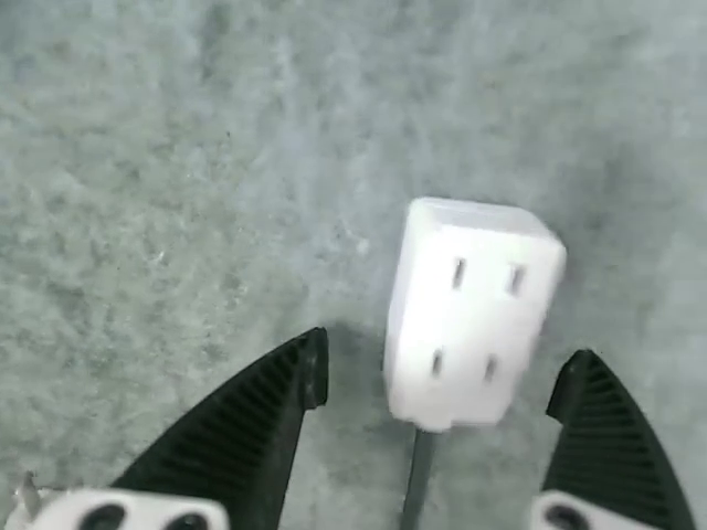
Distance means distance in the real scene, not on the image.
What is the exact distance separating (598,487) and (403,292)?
0.053 meters

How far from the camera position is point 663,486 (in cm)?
7.9

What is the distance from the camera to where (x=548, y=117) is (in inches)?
4.41

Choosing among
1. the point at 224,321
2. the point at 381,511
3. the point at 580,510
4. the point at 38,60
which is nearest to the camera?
the point at 580,510

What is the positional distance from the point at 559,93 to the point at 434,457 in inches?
4.12

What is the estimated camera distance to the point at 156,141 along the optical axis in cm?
10.9

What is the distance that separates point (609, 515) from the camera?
7.4 cm

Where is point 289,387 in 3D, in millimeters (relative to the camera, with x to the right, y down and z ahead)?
(-16, 26, 107)

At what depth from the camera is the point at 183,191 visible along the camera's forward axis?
113 mm

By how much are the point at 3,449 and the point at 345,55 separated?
14.0 centimetres

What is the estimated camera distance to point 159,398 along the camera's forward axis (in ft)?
0.441

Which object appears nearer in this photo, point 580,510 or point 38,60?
point 580,510

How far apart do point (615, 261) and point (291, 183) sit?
8.3 centimetres

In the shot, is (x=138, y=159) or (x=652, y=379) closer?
(x=138, y=159)

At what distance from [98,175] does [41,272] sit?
0.029 m

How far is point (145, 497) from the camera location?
7.4 cm

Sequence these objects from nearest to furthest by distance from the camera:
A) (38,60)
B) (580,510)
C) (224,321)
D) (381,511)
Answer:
1. (580,510)
2. (38,60)
3. (224,321)
4. (381,511)

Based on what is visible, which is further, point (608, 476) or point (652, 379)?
point (652, 379)

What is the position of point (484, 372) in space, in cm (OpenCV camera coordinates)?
(2.8, 2.5, 11.5)

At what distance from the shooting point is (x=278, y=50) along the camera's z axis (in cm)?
10.3

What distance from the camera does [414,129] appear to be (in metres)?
0.111

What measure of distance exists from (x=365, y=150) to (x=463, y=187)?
2.5 cm

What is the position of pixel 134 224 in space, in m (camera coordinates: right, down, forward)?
(-0.053, -0.010, 0.116)
